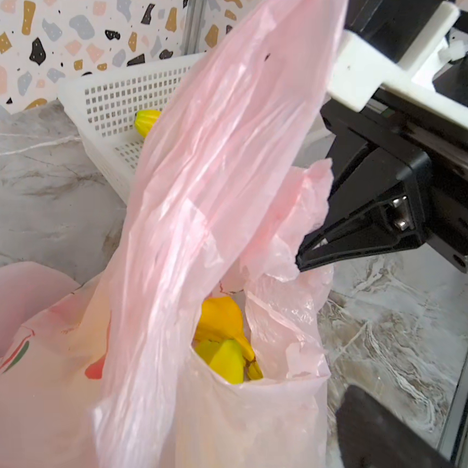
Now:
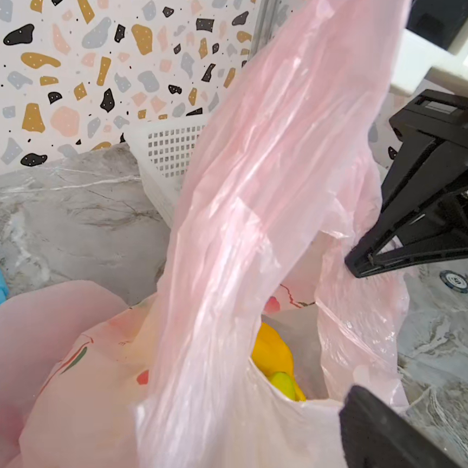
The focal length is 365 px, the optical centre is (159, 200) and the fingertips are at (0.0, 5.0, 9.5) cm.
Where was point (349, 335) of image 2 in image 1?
[277, 317]
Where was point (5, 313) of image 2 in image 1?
out of view
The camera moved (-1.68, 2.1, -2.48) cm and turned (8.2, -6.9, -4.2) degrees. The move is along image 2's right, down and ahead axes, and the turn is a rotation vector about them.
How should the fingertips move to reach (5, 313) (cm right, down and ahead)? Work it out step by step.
In image 1: out of view, so can't triangulate
Depth ≈ 31.6 cm
Right of the camera ≈ -13.3 cm
Down from the camera ≈ 9.1 cm
Offset = (right, down, depth) − fingertips = (-13.3, 9.1, 31.6) − (0.0, 5.0, 9.5) = (-13.3, 4.1, 22.1) cm
Between the fingers? no
